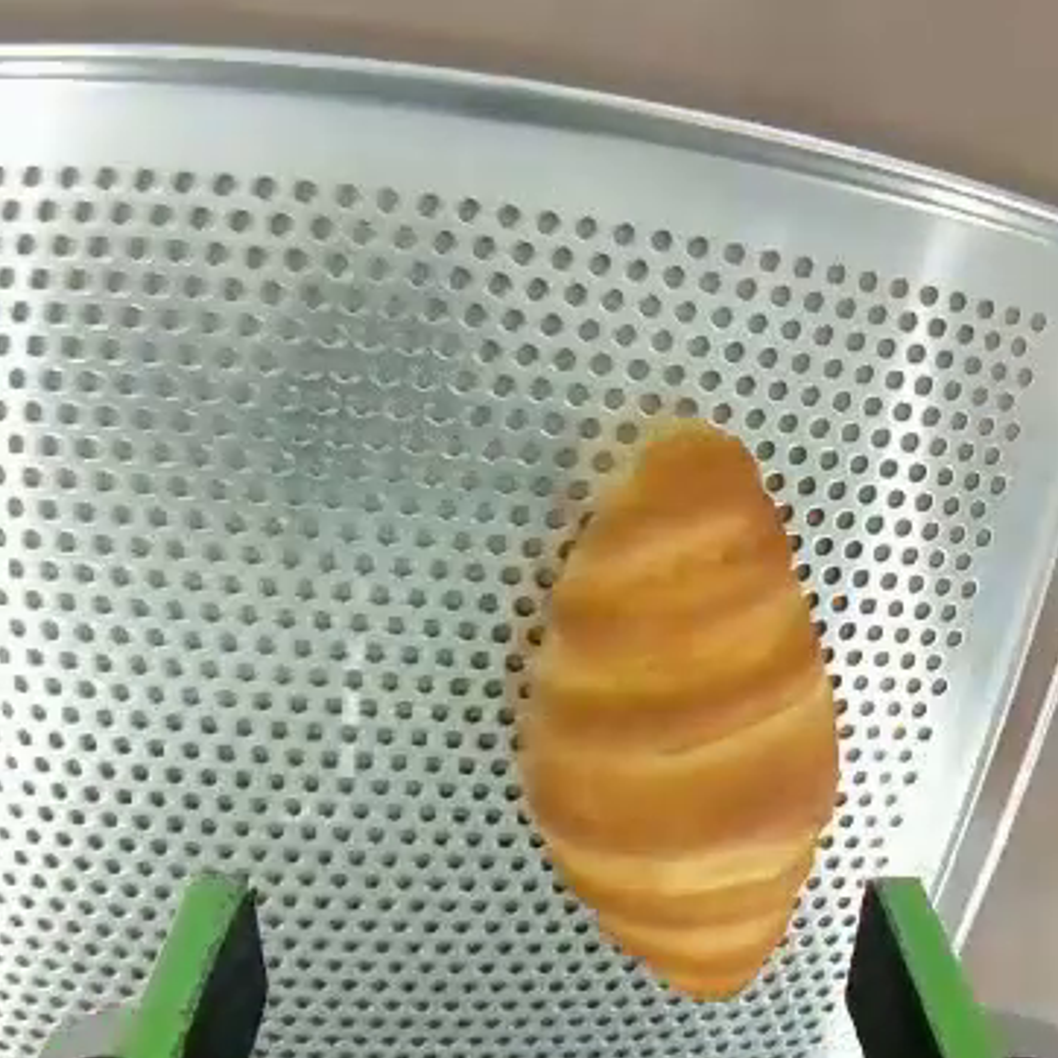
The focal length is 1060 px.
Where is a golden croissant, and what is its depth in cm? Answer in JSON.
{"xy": [679, 726], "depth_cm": 20.7}
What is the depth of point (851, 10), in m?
0.200
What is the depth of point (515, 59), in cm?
19.4
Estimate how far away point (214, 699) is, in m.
0.231
